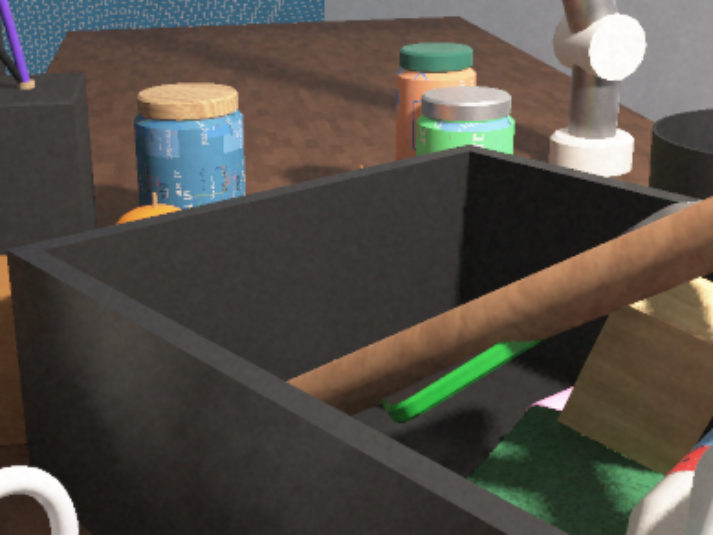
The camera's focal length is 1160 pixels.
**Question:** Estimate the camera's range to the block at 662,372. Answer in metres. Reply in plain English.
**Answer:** Estimated at 0.477 meters.

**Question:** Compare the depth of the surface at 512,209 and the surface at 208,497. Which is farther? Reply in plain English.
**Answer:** Probably the surface at 512,209.

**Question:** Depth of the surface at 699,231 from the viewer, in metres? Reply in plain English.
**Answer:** Estimated at 0.417 meters.

